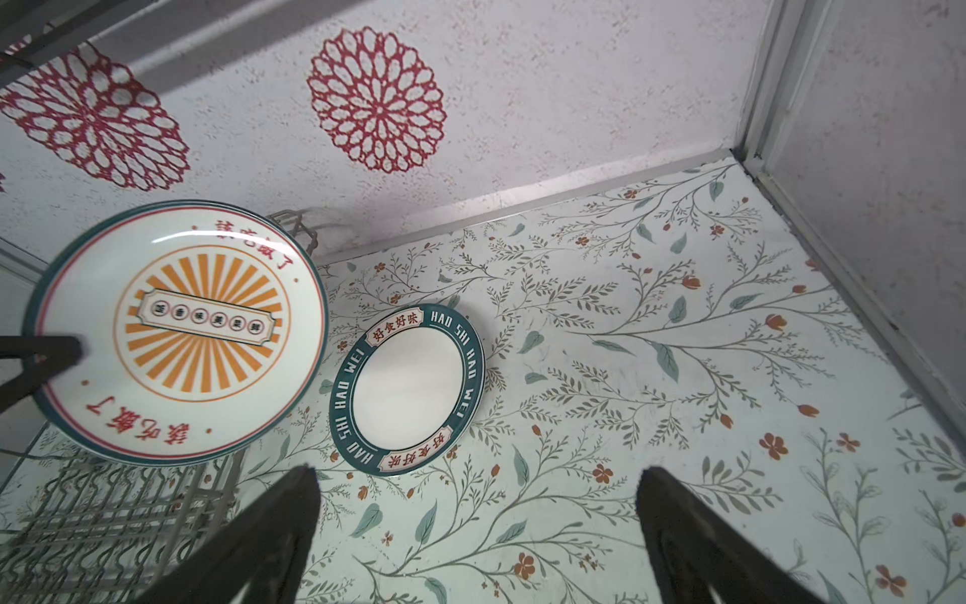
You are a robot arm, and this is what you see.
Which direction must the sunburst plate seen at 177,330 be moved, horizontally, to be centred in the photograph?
right
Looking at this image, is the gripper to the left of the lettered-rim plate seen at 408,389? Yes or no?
no
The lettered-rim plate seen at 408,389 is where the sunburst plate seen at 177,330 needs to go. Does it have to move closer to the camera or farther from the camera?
farther
